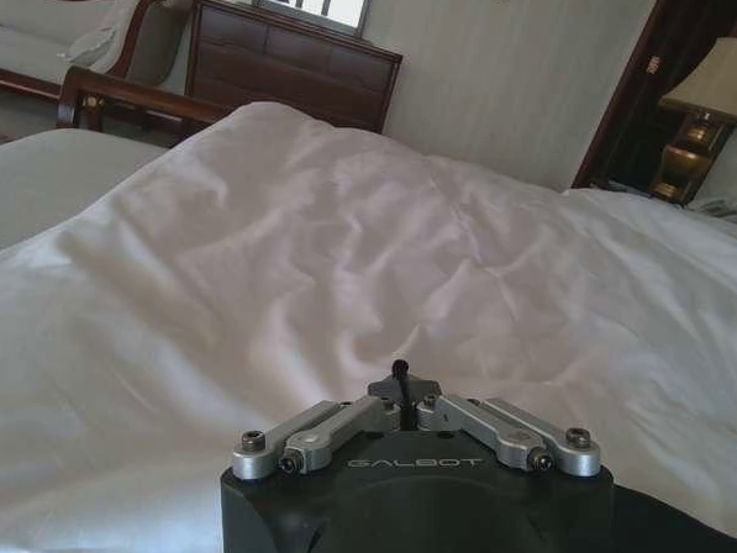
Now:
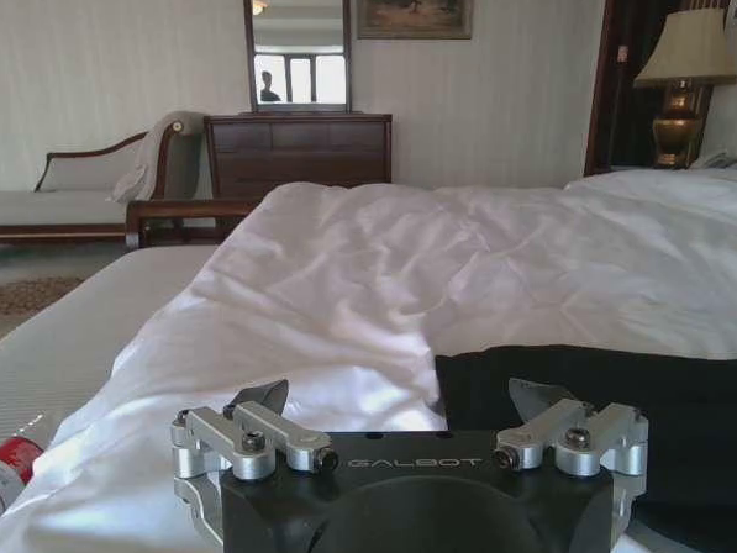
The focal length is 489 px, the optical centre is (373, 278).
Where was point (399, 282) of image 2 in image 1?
[363, 285]
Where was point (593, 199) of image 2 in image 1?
[595, 219]
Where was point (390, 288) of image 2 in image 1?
[350, 292]
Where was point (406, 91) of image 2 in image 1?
[424, 36]
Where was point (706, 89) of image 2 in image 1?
[726, 128]
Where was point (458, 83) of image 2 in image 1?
[481, 43]
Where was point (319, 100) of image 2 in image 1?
[329, 15]
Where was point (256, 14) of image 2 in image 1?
out of view
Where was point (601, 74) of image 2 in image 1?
[626, 80]
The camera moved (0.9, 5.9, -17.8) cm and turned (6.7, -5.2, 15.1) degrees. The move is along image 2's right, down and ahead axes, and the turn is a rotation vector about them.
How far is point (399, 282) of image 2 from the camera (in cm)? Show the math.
In image 1: (363, 285)
Lens distortion: small
Without the rotation = (363, 285) rotated by (-6.7, 5.2, -15.1) degrees = (417, 339)
Disparity in y = 339 - 282 = 57 px
Pixels from centre = 339 - 278 = 61 px
Depth = (focal length * move down - pixels from centre * move ahead) / disparity = (489 * 5.9 - 61 * (-17.8)) / 57 = (2885.1 - (-1085.8)) / 57 = 3970.9 / 57 = 69.7 cm
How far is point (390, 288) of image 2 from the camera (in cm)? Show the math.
In image 1: (350, 292)
Lens distortion: small
Without the rotation = (350, 292) rotated by (-6.7, 5.2, -15.1) degrees = (406, 349)
Disparity in y = 349 - 288 = 61 px
Pixels from centre = 349 - 278 = 71 px
Depth = (focal length * move down - pixels from centre * move ahead) / disparity = (489 * 5.9 - 71 * (-17.8)) / 61 = (2885.1 - (-1263.8)) / 61 = 4148.9 / 61 = 68.0 cm
